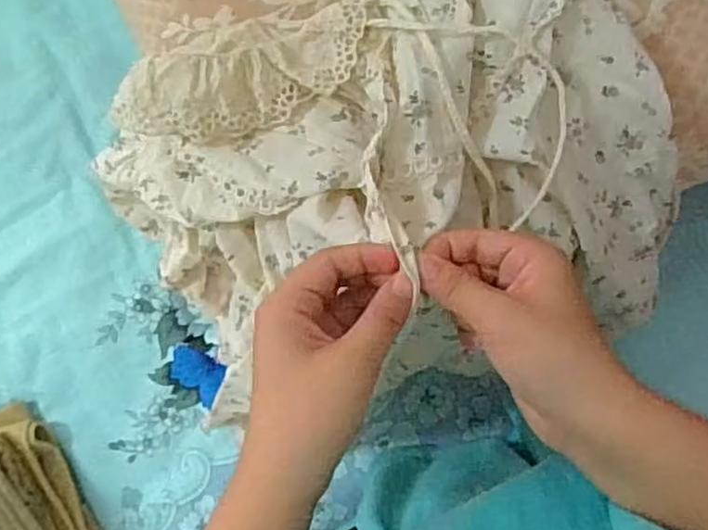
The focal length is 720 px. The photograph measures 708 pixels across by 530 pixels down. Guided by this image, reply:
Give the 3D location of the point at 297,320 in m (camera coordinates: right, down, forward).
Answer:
(-0.025, 0.024, 0.327)

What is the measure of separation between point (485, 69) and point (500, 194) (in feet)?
0.241

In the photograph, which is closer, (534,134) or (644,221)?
(534,134)

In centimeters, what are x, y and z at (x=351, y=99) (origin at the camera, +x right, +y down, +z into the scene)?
(-0.1, -10.0, 42.9)

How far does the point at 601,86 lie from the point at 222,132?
22.2 centimetres

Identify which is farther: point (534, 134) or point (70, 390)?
point (70, 390)

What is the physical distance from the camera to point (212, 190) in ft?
1.390

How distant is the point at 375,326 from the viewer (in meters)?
0.327

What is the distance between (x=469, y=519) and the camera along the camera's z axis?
1.093 feet

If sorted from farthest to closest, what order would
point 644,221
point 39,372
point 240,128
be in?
point 39,372 > point 644,221 > point 240,128

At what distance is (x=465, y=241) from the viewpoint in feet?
1.150

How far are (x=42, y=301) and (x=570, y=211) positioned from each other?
514 millimetres

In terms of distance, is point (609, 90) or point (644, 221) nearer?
point (609, 90)

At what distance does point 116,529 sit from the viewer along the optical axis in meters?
0.689

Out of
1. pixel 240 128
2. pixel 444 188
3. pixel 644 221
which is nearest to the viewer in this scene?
pixel 444 188

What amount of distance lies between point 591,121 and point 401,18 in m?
0.128

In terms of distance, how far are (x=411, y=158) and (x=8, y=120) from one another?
0.523 meters

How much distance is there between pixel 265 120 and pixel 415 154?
10.0 centimetres

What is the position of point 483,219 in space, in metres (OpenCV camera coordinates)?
(0.077, -0.027, 0.421)

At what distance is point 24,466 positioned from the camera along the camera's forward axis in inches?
26.34

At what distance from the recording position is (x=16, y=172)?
726 mm

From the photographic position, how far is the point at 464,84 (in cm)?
38.8

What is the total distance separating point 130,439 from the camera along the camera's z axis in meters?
0.698
